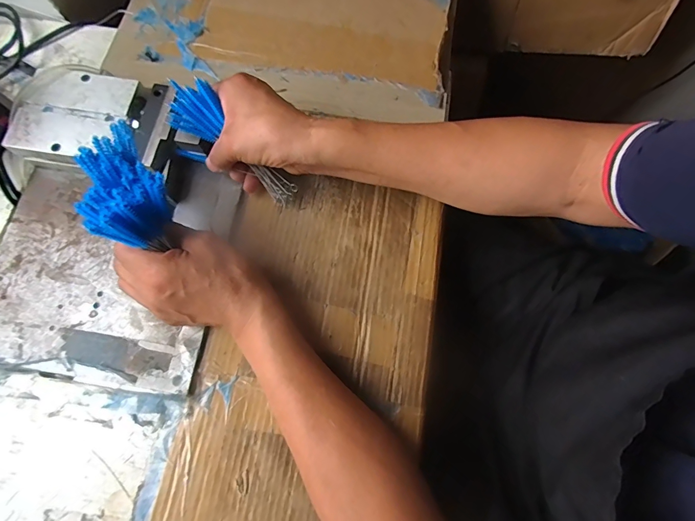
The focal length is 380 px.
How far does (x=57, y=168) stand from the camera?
40.3cm

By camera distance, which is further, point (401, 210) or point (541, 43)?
point (541, 43)

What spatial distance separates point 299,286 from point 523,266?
0.949 ft

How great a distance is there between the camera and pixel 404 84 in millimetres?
440

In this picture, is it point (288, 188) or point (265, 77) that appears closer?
point (288, 188)

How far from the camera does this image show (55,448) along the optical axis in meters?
0.339

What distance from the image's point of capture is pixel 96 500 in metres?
0.328

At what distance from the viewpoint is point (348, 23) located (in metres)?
0.465

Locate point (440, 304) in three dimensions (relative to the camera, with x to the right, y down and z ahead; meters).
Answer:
(0.113, 0.054, 0.456)

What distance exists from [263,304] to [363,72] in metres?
0.305

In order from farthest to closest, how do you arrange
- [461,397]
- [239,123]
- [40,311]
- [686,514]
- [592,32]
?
[592,32]
[461,397]
[40,311]
[239,123]
[686,514]

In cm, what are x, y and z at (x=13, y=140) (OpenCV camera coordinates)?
(-33.0, -11.9, 37.0)

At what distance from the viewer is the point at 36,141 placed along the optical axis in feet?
1.213

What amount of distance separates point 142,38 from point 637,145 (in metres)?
0.534

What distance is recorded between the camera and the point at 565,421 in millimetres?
278

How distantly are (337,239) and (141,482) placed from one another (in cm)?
28.3

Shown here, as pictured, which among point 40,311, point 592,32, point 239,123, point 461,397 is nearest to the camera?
point 239,123

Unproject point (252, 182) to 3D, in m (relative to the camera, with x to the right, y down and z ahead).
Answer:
(-0.098, -0.081, 0.387)

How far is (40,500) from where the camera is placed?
0.332 metres

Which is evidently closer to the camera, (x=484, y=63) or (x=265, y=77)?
(x=265, y=77)

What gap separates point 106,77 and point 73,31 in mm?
163

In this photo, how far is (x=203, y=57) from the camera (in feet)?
1.473

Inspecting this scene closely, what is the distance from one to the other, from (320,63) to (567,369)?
1.363 feet
